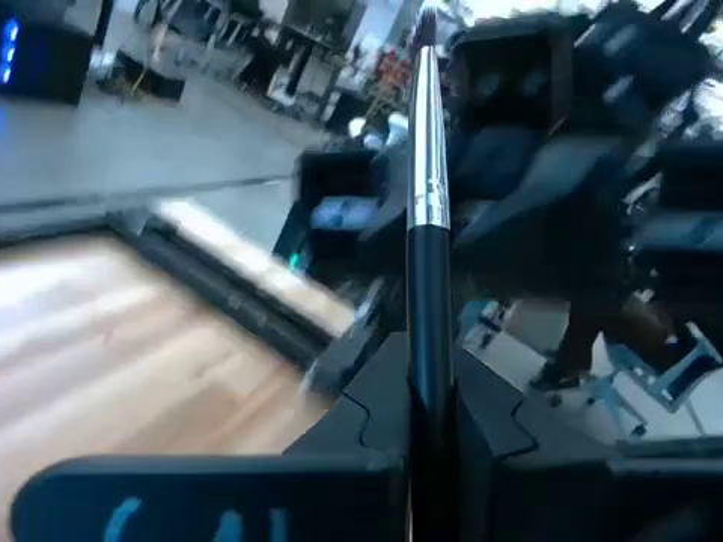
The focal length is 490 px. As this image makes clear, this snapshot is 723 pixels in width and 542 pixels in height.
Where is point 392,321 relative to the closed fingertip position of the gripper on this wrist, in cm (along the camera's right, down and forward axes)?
(1.6, 3.0, 37.4)

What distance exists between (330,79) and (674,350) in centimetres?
364.2

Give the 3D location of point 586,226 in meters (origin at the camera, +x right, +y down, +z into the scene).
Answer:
(0.076, -0.015, 0.161)

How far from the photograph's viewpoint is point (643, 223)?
0.168 meters

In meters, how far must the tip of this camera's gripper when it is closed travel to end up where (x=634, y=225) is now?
0.107

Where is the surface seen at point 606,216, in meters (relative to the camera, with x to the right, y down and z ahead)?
(0.081, -0.018, 0.158)

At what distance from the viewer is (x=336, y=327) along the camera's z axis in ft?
2.007

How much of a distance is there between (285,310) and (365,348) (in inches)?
4.52

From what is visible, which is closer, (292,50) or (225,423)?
(225,423)

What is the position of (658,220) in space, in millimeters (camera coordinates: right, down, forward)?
(105, -18, 167)

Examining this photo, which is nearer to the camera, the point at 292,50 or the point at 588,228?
the point at 588,228

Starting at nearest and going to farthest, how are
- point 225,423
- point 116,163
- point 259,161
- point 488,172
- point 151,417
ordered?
1. point 488,172
2. point 151,417
3. point 225,423
4. point 116,163
5. point 259,161

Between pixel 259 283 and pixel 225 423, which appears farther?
pixel 259 283

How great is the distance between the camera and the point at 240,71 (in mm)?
4704

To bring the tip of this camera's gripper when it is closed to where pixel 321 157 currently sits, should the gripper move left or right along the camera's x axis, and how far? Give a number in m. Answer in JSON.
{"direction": "left", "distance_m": 0.032}

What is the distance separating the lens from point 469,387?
7.8 cm

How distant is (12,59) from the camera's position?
8.703 ft

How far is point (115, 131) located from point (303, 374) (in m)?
2.992

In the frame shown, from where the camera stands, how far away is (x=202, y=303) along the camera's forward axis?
0.560 m

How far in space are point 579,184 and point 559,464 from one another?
4.97 inches

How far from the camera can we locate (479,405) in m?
0.071

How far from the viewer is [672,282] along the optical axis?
0.170 m

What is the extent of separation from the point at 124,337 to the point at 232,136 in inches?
144.73

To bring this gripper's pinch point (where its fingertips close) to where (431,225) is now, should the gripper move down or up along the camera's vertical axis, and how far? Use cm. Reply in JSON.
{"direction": "up", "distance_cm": 2.9}

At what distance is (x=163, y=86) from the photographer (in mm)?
3822

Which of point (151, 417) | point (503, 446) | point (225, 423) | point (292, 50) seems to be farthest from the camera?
point (292, 50)

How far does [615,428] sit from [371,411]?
301.6 cm
